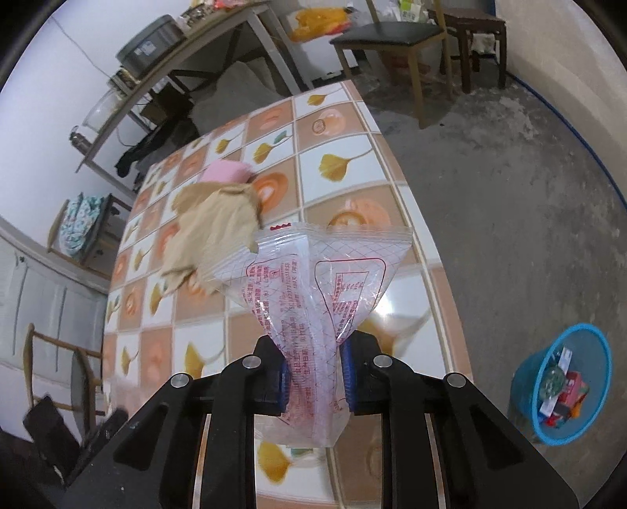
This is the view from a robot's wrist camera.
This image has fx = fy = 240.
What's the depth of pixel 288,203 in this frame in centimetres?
26.1 cm
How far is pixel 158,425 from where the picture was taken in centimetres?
4.8 cm
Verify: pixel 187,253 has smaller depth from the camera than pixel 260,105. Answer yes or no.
yes
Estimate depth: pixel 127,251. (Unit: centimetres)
37.0 cm
